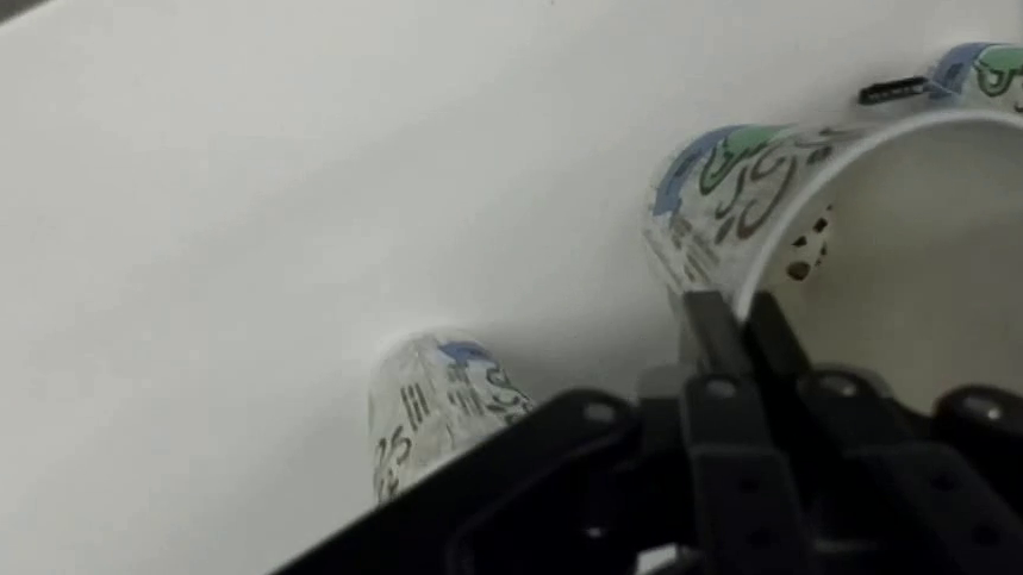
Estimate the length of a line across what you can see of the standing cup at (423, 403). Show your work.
True size ≈ 6.0 cm
Edge pixels: (370, 438), (494, 359)
Size in the image = √((494 − 370)² + (438 − 359)²) = 147 px
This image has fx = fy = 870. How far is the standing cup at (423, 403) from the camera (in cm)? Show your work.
Distance = focal length × true size / size in the image = 870 × 6.0 / 147 = 35.5 cm
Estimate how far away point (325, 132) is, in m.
0.344
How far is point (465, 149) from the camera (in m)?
0.367
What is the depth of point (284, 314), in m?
0.367
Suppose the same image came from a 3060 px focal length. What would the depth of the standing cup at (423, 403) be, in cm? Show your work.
Distance = focal length × true size / size in the image = 3060 × 6.0 / 147 = 124.9 cm
